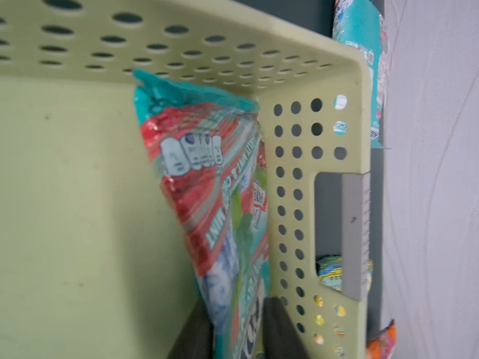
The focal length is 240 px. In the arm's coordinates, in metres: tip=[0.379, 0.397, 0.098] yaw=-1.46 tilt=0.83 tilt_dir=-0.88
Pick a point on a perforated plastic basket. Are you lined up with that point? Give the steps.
Perforated plastic basket: at (37, 293)
Where the gripper would land if lowered straight down: (152, 255)
Error right in the image: about -0.056 m
Error up in the image: about -0.005 m
Image right, in the arm's axes = (cos(yaw), sin(yaw)) = (cos(-1.46), sin(-1.46)) = (0.111, -0.994)
Image up, in the arm's axes = (-sin(yaw), cos(yaw)) = (0.994, 0.111)
Move = error right * image right + error up * image up = -0.056 * (0.111, -0.994) + (-0.005) * (0.994, 0.111) = (-0.011, 0.055) m
Goal = tip + move = (0.379, 0.397) + (-0.011, 0.055) = (0.368, 0.452) m
Distance to move = sqrt((-0.011)^2 + 0.055^2) = 0.056 m
Lined up (within 0.02 m)? 0.056 >= 0.02, so no
